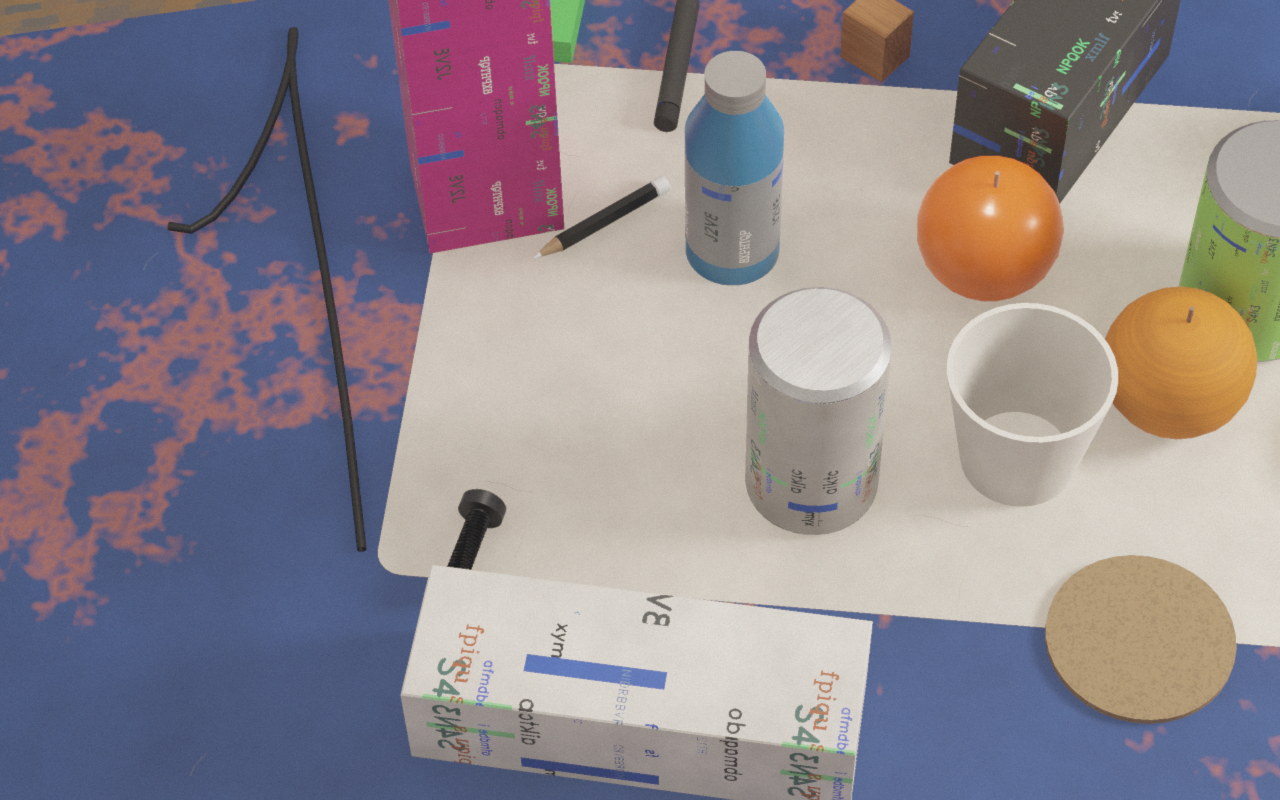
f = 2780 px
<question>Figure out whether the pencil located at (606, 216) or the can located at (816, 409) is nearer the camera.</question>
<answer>The can is closer to the camera.</answer>
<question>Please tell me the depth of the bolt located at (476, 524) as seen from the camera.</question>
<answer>1.35 metres or so.</answer>
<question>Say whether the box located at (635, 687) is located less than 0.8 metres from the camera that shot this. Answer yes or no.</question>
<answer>No.</answer>
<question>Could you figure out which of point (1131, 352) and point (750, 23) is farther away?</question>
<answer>Point (750, 23) is farther.</answer>
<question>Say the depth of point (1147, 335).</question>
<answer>Roughly 1.35 metres from the viewpoint.</answer>
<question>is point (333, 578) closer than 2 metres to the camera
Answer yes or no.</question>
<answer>Yes.</answer>
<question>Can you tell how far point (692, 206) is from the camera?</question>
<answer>Looks like 1.42 metres.</answer>
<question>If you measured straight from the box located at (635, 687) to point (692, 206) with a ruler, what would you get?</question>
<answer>Around 0.28 metres.</answer>
